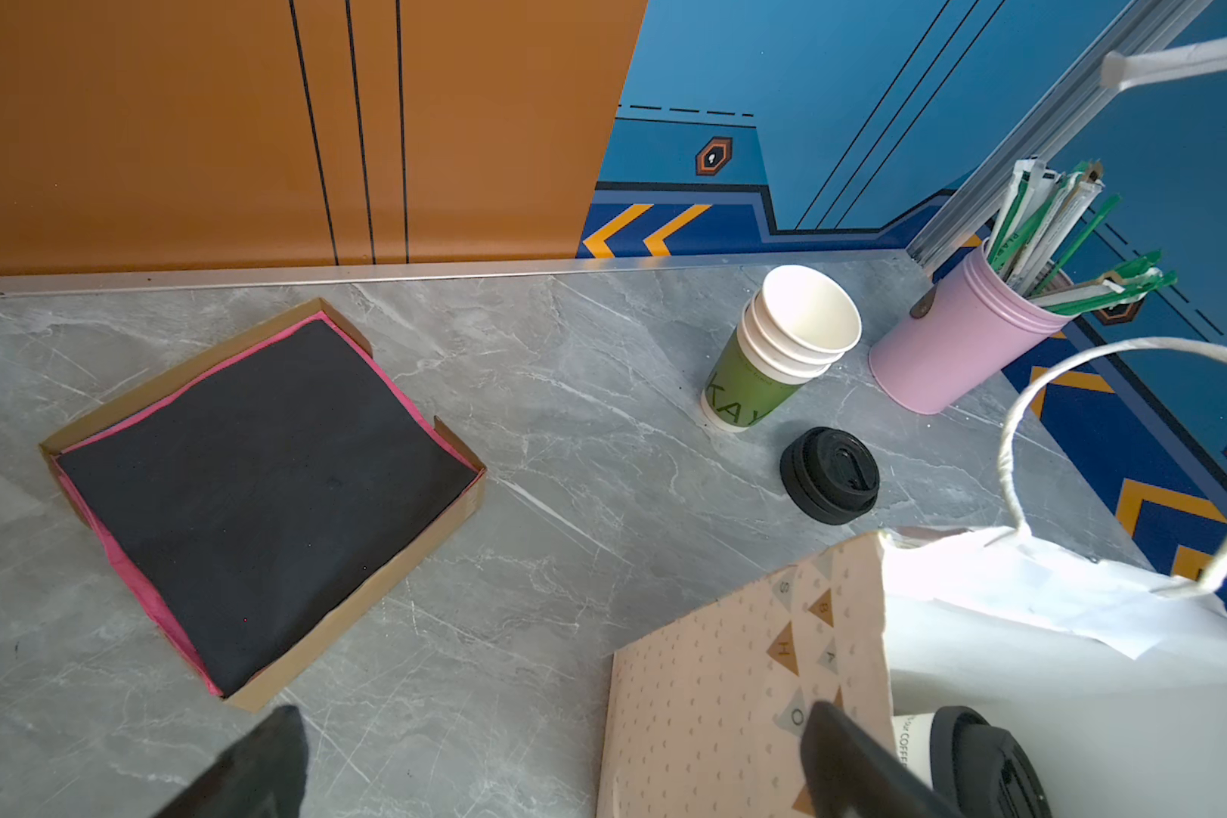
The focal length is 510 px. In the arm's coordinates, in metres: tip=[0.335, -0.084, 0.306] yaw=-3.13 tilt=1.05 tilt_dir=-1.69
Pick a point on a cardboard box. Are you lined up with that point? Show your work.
Cardboard box: at (250, 698)
Where the gripper would land, going straight down: (463, 774)
Error right in the image ≈ -0.130 m
Error up in the image ≈ 0.036 m
Image right, in the arm's axes = (cos(yaw), sin(yaw)) = (cos(-3.13), sin(-3.13)) = (-1.000, -0.012)
Image up, in the arm's axes = (-sin(yaw), cos(yaw)) = (0.012, -1.000)
Move = error right · image right + error up · image up = -0.130 · (-1.000, -0.012) + 0.036 · (0.012, -1.000) = (0.130, -0.034) m
Goal = tip + move = (0.335, -0.084) + (0.130, -0.034) = (0.465, -0.118) m
Length of the move = √(0.130² + (-0.034)²) = 0.134 m
Lined up (within 0.02 m)? 0.134 ≥ 0.02, so no
